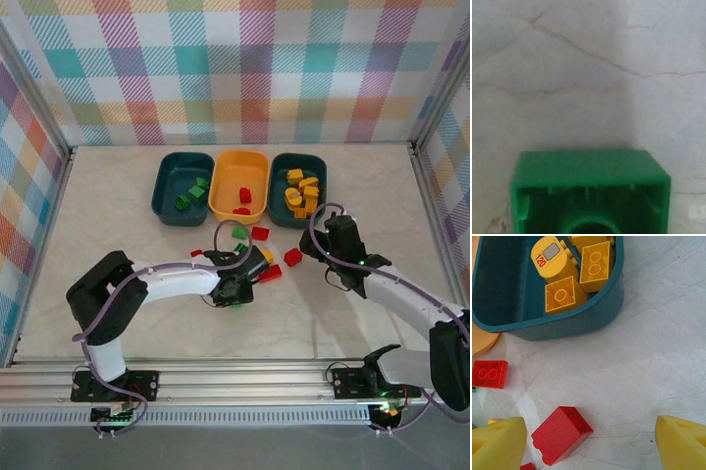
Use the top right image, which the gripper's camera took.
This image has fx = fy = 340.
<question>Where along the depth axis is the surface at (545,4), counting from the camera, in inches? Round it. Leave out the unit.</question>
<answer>3</answer>
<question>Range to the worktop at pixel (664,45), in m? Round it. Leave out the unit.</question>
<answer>0.09</answer>
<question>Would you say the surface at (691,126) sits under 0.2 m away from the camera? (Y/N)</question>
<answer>Y</answer>
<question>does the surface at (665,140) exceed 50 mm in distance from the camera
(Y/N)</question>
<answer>Y</answer>
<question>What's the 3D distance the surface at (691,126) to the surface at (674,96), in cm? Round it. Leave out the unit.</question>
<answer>1</answer>
